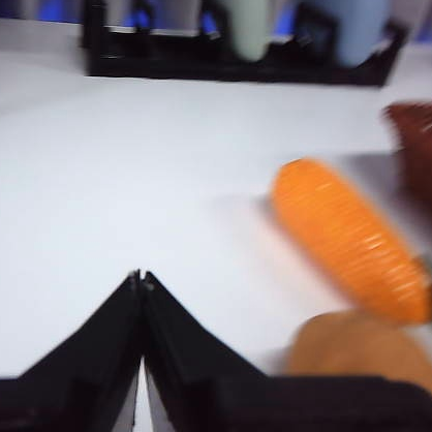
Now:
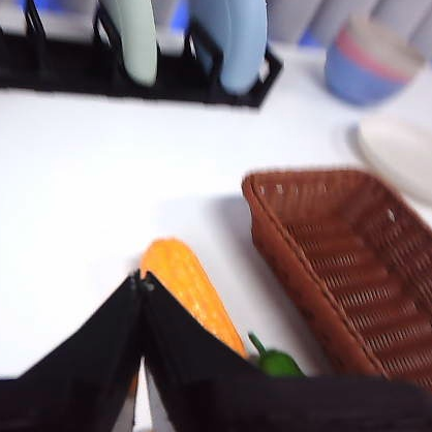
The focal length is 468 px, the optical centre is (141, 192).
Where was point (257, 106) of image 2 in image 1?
[381, 85]
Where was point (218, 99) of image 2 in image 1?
[337, 78]
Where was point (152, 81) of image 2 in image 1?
[262, 55]
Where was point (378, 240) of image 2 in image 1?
out of view
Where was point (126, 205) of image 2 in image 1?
[248, 158]
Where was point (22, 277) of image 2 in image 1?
[144, 209]
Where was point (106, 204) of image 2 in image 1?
[227, 156]
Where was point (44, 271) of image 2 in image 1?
[167, 205]
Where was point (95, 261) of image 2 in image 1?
[221, 201]
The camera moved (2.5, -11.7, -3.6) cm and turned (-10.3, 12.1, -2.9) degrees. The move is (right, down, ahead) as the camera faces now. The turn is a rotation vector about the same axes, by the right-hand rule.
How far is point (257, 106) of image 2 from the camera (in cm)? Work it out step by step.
Match in image 1: (381, 85)
Lens distortion: small
With the camera's turn undone = (381, 85) rotated by (10.3, -12.1, 2.9) degrees = (283, 14)
Shift in y = 14 - 106 = -92 px
Pixels from centre = 14 - 192 = -178 px
Depth = (focal length × move down - pixels from centre × move ahead) / shift = (468 × (-11.7) - (-178) × (-3.6)) / (-92) = (-5475.6 - 640.8) / (-92) = -6116.4 / (-92) = 66.5 cm
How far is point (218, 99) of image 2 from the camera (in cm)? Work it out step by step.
Match in image 1: (337, 78)
Lens distortion: small
With the camera's turn undone = (337, 78) rotated by (10.3, -12.1, 2.9) degrees = (244, 2)
Shift in y = 2 - 99 = -97 px
Pixels from centre = 2 - 192 = -190 px
Depth = (focal length × move down - pixels from centre × move ahead) / shift = (468 × (-11.7) - (-190) × (-3.6)) / (-97) = (-5475.6 - 684) / (-97) = -6159.6 / (-97) = 63.5 cm
